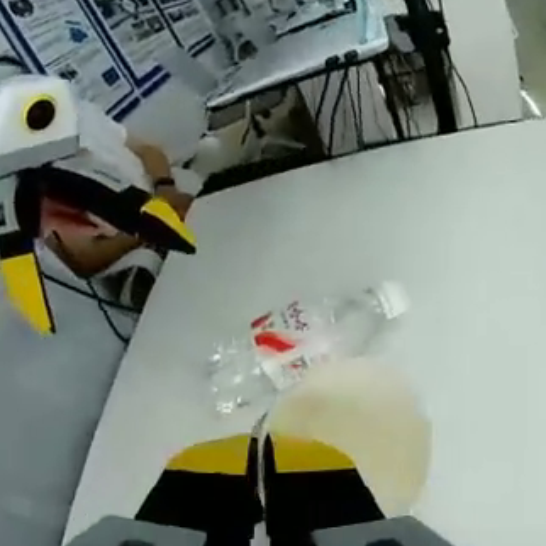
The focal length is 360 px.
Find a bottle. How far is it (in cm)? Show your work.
Location: (258, 363)
Endpoints: (211, 387), (400, 286)
Apparent span = √((400 − 211)² + (387 − 286)²) = 214 px
Actual span ≈ 16.3 cm
Depth = focal length × actual span ÷ apparent span = 360 × 16.3 ÷ 214 = 27.4 cm
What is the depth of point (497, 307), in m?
0.239
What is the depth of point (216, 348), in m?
0.344
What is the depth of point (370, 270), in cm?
32.7
